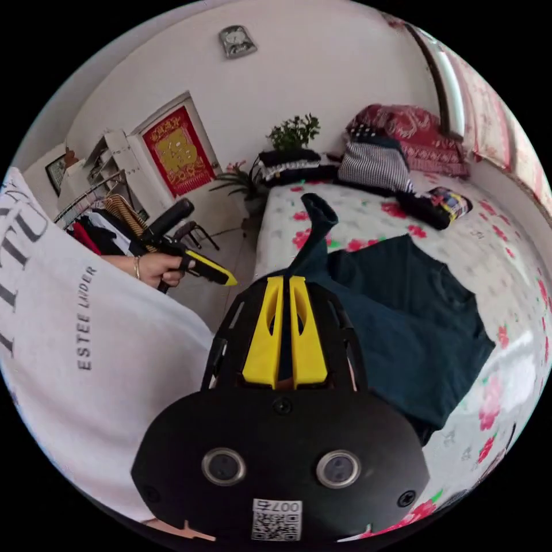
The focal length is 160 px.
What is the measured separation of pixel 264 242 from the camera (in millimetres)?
522

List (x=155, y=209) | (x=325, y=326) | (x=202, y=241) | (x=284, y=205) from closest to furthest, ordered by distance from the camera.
1. (x=325, y=326)
2. (x=284, y=205)
3. (x=155, y=209)
4. (x=202, y=241)

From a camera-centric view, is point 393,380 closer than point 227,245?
Yes

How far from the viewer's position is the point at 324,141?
1.12 meters

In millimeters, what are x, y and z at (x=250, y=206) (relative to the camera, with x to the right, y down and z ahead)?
(-258, -752, 1491)

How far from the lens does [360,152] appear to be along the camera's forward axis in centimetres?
60.1

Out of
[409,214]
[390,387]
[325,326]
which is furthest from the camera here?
[409,214]

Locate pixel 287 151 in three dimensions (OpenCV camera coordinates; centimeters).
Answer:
(6.0, -72.4, 72.6)

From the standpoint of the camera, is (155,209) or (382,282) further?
(155,209)

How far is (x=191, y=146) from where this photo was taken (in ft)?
4.04

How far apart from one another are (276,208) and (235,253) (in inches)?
48.23

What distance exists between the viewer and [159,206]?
5.013 feet

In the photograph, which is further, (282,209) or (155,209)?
(155,209)

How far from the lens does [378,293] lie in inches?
11.71

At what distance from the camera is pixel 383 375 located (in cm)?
19.9

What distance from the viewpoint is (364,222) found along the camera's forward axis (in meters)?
0.48

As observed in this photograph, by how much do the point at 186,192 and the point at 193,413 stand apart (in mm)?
2261

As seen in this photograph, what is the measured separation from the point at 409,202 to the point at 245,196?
1.43 m

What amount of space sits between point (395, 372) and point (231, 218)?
2.19 m

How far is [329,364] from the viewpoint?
0.06 metres

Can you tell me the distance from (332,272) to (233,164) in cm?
148.0

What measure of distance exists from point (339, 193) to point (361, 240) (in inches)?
14.78

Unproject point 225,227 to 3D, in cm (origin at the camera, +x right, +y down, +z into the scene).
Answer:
(-70.7, -75.0, 208.8)
